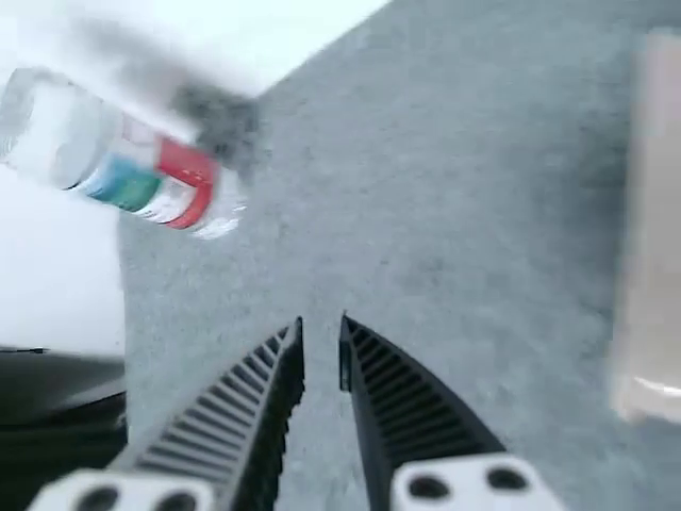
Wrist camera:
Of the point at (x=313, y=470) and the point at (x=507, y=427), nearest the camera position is the point at (x=507, y=427).
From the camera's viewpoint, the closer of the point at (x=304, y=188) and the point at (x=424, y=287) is the point at (x=424, y=287).
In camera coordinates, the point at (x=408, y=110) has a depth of 0.309 m.
